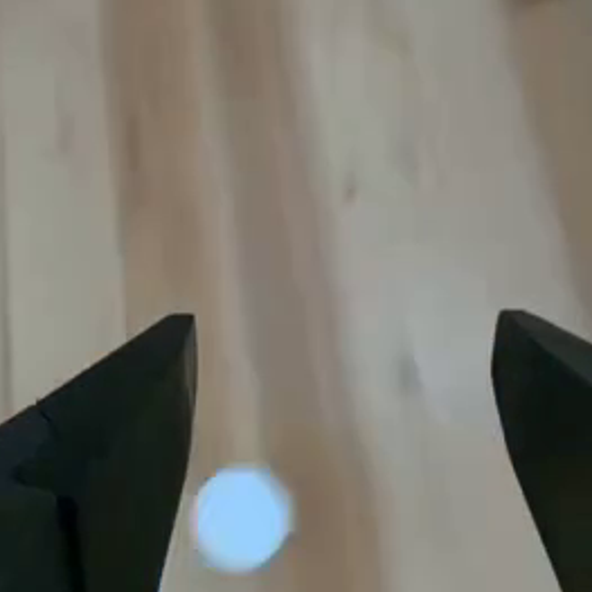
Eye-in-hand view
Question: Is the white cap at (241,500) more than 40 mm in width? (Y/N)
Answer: N

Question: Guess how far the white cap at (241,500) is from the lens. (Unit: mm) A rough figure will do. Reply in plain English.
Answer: Roughly 194 mm.

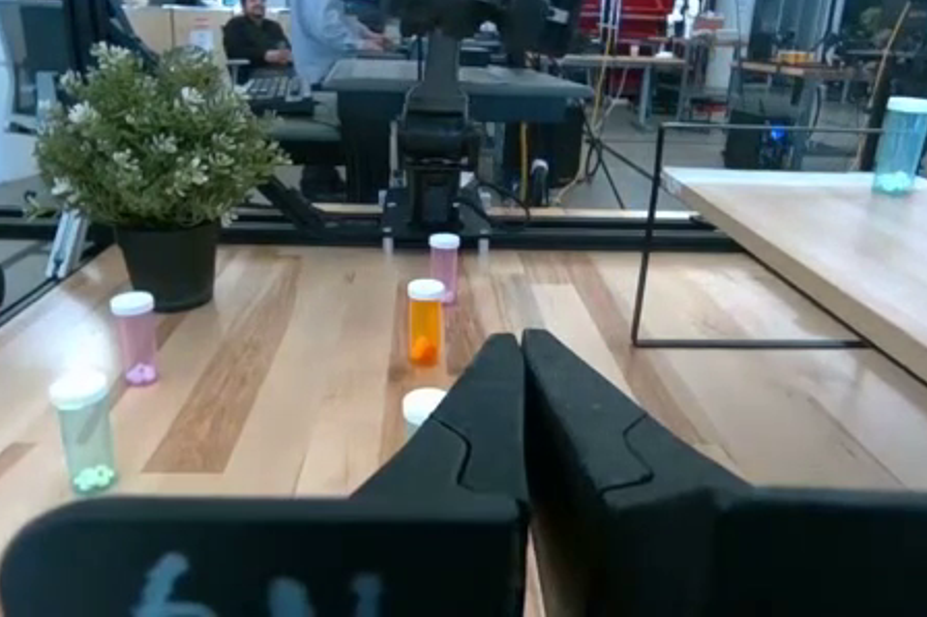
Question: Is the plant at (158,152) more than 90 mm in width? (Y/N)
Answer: Y

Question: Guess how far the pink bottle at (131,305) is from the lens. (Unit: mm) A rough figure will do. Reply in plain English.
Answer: Roughly 463 mm.

